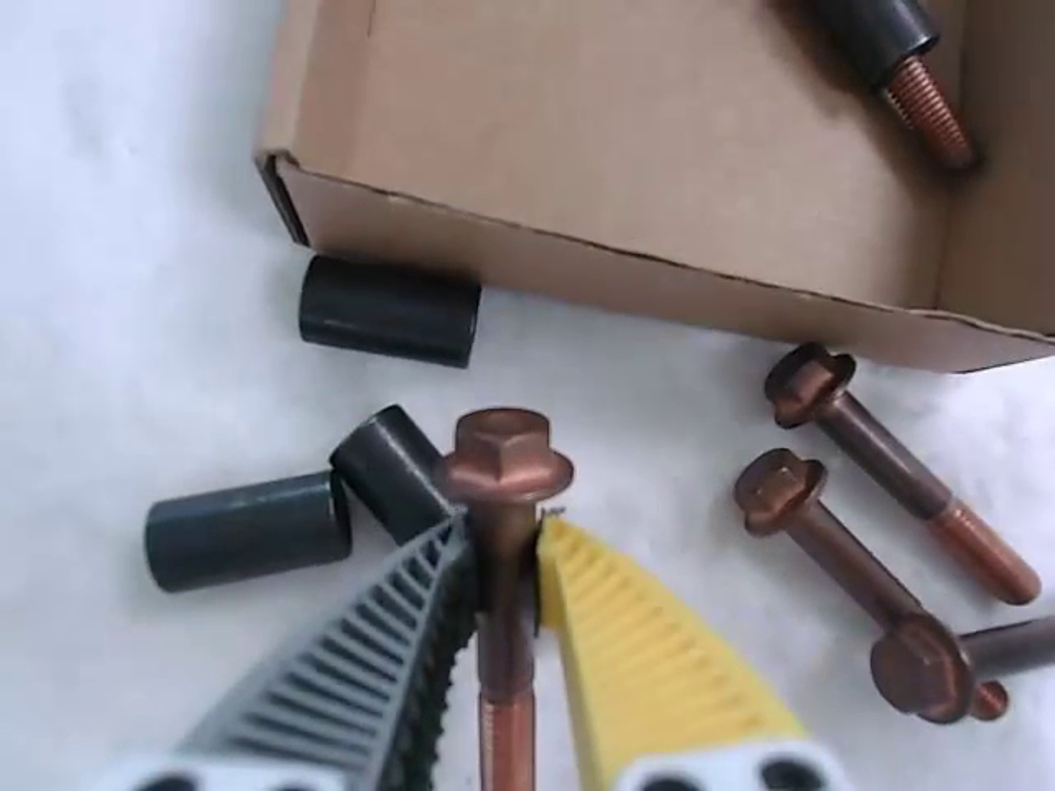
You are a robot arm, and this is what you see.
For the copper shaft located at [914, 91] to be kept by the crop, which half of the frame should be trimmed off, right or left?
left
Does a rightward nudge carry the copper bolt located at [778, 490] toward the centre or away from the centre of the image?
away from the centre
